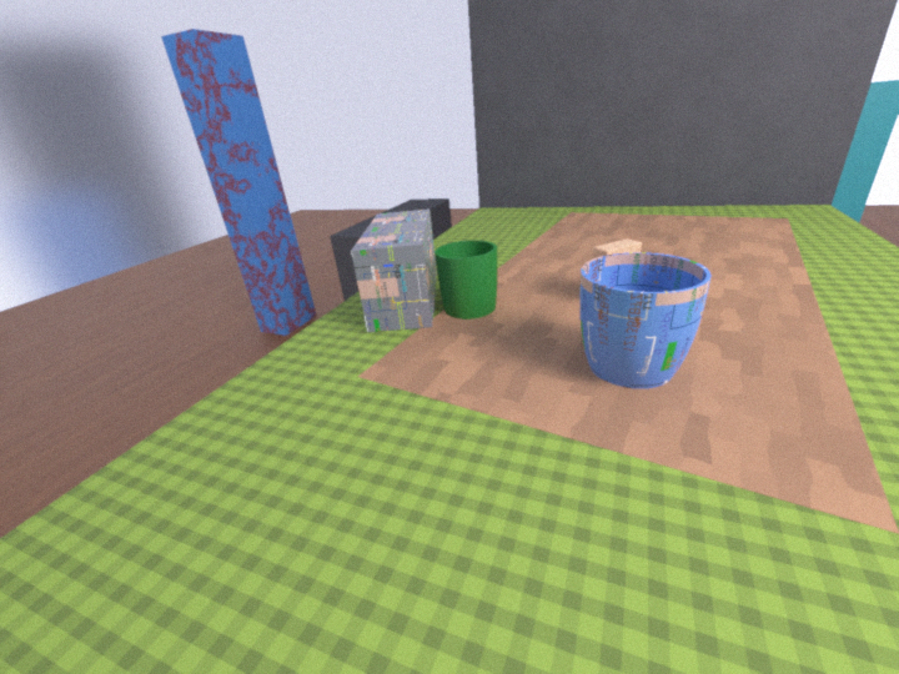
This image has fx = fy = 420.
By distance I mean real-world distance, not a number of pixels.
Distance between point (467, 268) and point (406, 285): 65 mm
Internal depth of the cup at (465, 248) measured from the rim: 62 mm
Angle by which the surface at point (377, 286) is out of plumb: 0 degrees
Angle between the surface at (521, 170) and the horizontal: 90 degrees
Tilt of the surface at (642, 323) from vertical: 2 degrees
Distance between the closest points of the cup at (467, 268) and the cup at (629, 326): 117 mm
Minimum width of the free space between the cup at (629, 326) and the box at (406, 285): 156 mm
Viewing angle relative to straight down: 62 degrees
